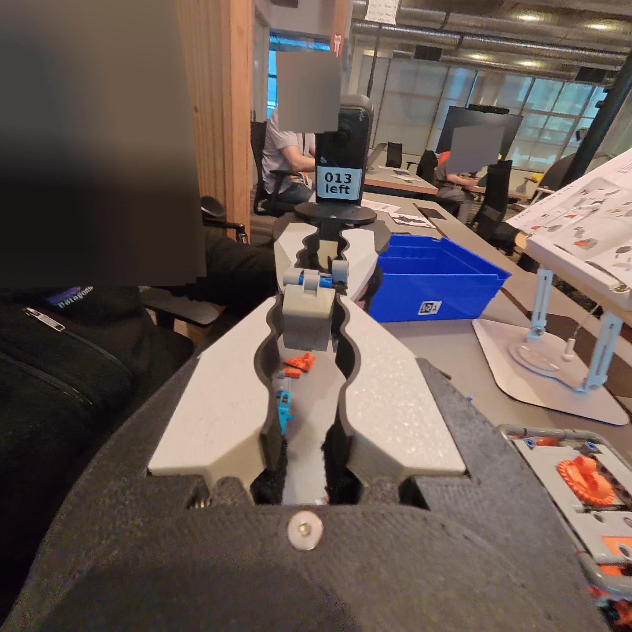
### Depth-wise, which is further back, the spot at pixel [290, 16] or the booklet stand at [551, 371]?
spot at pixel [290, 16]

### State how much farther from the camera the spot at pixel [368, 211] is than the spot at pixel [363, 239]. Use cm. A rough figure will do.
5

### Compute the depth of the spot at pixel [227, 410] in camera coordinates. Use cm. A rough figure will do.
7

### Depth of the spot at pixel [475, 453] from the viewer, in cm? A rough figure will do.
7

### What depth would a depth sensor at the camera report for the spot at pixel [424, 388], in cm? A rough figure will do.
8

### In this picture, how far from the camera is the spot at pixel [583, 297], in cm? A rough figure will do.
239

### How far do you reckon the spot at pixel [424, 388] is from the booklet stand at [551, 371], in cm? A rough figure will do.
52

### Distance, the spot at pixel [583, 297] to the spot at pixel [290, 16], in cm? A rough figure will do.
575

